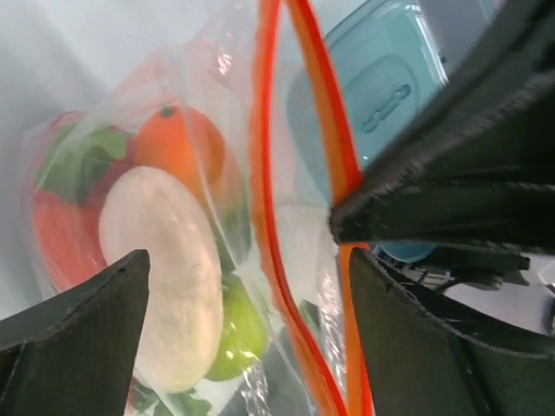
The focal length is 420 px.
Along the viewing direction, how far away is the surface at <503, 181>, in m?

I'd estimate 0.133 metres.

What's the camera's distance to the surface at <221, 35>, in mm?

That's 382 millimetres.

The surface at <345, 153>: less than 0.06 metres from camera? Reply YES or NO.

NO.

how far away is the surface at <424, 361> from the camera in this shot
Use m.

Depth: 0.089 metres.

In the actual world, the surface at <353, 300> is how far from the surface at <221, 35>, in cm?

Somewhere around 31.1 centimetres.

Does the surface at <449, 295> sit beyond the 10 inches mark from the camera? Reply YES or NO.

YES.

